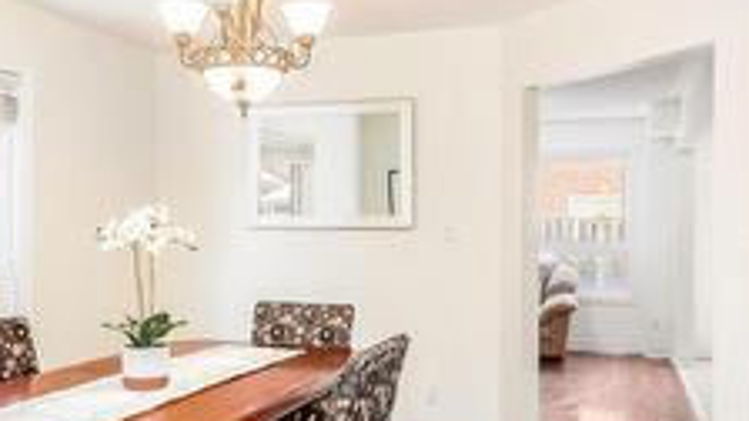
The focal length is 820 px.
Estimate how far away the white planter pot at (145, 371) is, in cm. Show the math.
Edges: (120, 368), (169, 368)
Physical span ≈ 16.6 cm
Apparent span = 169 − 120 = 49 px
Distance = focal length × physical span ÷ apparent span = 820 × 16.6 ÷ 49 = 277.8 cm
